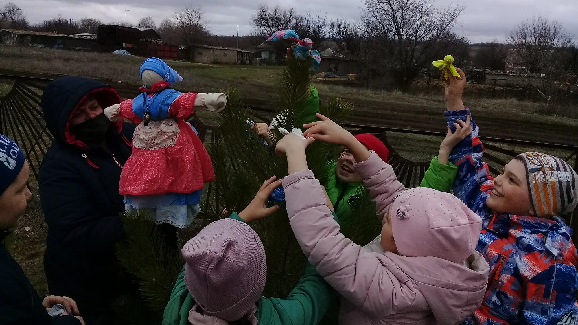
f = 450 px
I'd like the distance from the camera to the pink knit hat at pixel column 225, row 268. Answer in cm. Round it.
Estimated at 92 cm.

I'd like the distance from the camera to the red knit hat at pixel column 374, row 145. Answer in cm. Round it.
Estimated at 167 cm.

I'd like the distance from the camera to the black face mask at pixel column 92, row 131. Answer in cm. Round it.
Estimated at 162 cm.

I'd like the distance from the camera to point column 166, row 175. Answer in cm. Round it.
Estimated at 158 cm.

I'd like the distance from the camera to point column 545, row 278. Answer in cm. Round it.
Estimated at 127 cm.

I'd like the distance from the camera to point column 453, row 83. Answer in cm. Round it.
Estimated at 162 cm.

